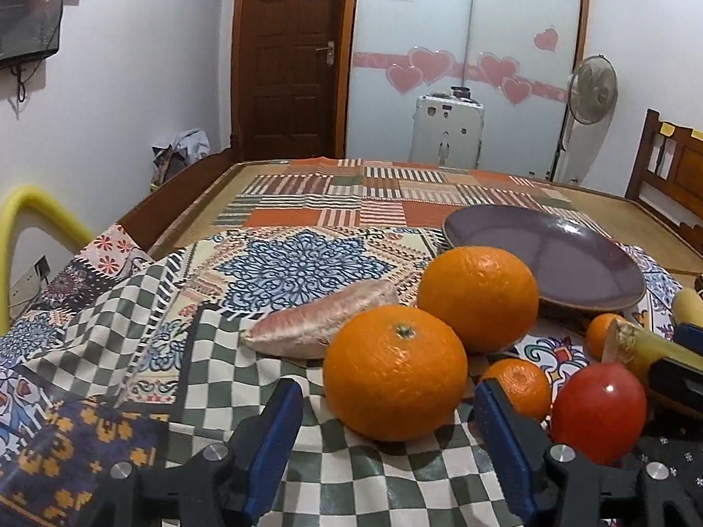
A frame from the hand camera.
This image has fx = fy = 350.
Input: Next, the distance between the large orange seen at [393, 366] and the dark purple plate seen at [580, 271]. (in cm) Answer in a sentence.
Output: Measured point to point, the large orange seen at [393, 366] and the dark purple plate seen at [580, 271] are 23.7 centimeters apart.
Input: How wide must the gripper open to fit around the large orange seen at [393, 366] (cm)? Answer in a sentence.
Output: The large orange seen at [393, 366] is approximately 6.0 centimeters in width.
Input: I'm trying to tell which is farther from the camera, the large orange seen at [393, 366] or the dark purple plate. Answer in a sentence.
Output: Of the large orange seen at [393, 366] and the dark purple plate, the more distant from the viewpoint is the dark purple plate.
